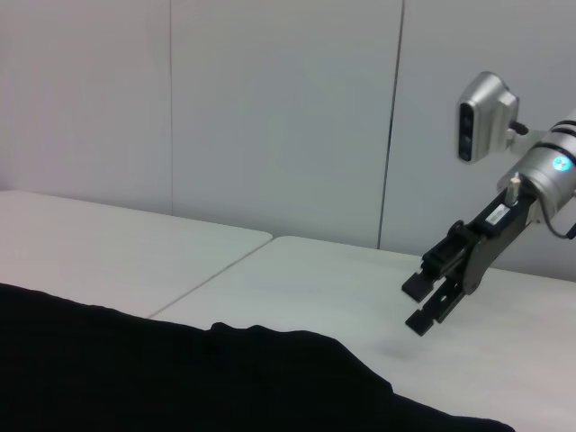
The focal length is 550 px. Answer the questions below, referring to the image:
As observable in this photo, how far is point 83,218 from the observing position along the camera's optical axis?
3.084ft

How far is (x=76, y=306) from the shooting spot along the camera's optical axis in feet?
1.89

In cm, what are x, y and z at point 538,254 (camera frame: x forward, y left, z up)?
(79.1, -36.7, -5.1)

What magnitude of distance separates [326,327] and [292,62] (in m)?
0.45

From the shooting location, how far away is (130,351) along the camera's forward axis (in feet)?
1.62

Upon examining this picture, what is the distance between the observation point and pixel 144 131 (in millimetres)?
972

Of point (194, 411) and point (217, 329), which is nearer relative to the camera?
point (194, 411)

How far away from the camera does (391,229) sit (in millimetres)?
864

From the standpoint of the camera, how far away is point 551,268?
2.584 ft

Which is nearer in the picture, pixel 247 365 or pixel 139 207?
pixel 247 365

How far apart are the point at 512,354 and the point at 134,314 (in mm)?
389

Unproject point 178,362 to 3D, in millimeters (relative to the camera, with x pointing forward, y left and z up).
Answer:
(476, 89, -124)

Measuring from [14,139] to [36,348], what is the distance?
695 millimetres

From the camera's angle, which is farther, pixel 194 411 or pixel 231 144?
pixel 231 144

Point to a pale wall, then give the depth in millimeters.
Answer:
(271, 108), 884 millimeters

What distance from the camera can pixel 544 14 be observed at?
72.8 centimetres

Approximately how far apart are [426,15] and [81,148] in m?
0.64

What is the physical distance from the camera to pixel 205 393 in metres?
0.43
